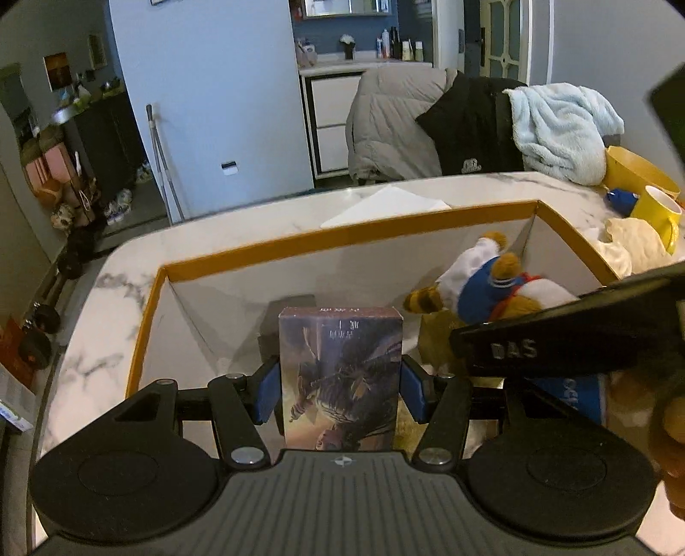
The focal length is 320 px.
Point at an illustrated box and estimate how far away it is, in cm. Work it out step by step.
Pixel: (341, 377)
Edge pixels: (281, 379), (399, 379)
Apparent span = 399 − 281 = 118 px
True span ≈ 4.8 cm
Depth = focal length × true span / apparent span = 320 × 4.8 / 118 = 13.0 cm
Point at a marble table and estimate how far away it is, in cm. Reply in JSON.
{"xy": [86, 342], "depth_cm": 26.9}
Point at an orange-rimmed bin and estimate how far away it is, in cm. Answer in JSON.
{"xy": [343, 237], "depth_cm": 18.6}
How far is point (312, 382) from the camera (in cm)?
12.6
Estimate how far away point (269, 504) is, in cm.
4.8
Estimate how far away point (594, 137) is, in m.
0.366
